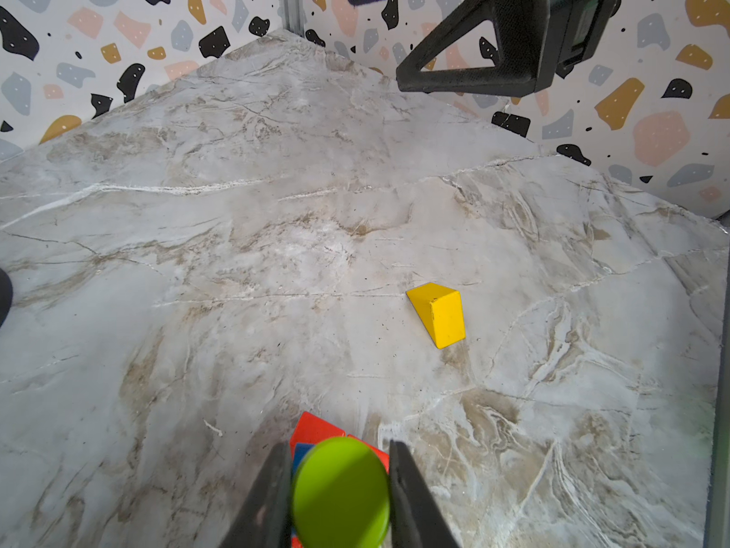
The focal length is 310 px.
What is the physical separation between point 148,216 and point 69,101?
0.235 m

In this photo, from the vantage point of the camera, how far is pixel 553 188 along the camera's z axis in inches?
15.51

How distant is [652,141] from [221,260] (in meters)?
0.547

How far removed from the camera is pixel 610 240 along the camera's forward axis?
0.357 meters

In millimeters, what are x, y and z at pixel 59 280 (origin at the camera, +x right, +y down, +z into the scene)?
(-281, 5, 264)

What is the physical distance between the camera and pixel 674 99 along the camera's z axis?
1.311 ft

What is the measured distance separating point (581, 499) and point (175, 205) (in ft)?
1.413

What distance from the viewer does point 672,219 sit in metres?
0.385

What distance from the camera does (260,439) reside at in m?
0.215

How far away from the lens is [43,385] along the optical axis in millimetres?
217

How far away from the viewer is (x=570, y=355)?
27.8 centimetres

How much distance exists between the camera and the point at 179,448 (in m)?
0.206

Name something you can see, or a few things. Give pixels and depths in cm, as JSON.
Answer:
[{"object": "yellow block", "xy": [439, 313], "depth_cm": 26.1}, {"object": "tower", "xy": [315, 429], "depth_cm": 18.3}, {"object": "lime-green cylinder", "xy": [341, 494], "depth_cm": 7.4}]

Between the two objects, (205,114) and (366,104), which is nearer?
(205,114)

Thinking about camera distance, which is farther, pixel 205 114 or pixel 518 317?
pixel 205 114

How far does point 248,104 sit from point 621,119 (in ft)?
1.633

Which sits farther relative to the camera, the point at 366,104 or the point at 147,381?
the point at 366,104

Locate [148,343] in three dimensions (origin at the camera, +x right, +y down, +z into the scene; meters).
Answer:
(-0.181, 0.054, 0.243)
